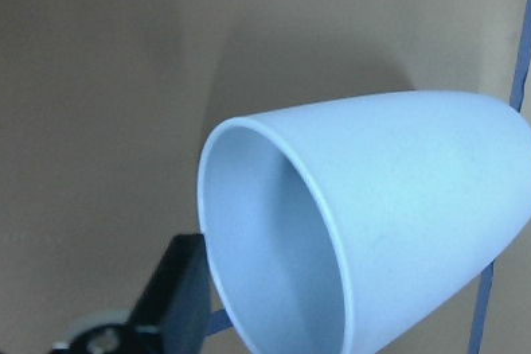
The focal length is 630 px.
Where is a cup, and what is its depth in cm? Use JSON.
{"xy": [351, 213], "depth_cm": 15.7}
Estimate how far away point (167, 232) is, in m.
0.21
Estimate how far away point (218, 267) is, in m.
0.20
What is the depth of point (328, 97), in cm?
23.3
